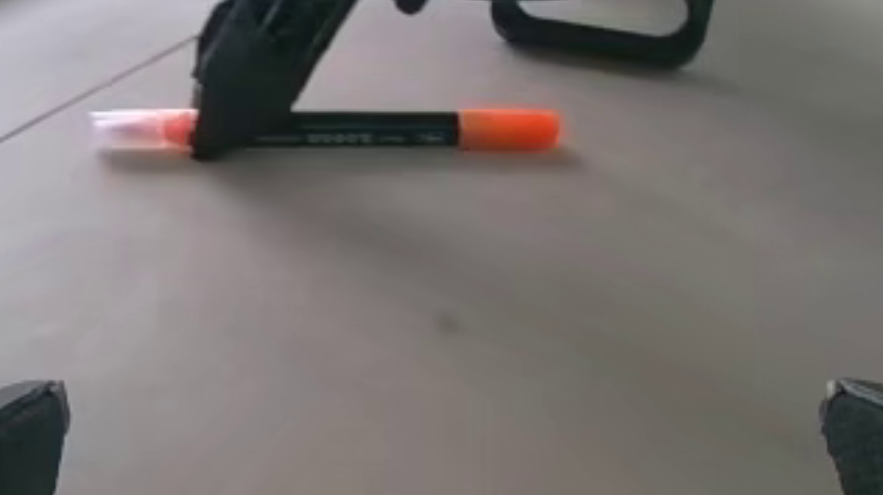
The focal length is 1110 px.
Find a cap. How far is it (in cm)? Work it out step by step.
Pixel: (487, 130)
Edges: (462, 130), (560, 130)
Apparent span = 560 − 462 = 98 px
Real span ≈ 3.0 cm
Distance = focal length × real span / apparent span = 1110 × 3.0 / 98 = 34.0 cm
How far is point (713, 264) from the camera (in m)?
0.288
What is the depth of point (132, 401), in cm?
24.1
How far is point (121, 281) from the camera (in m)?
0.277
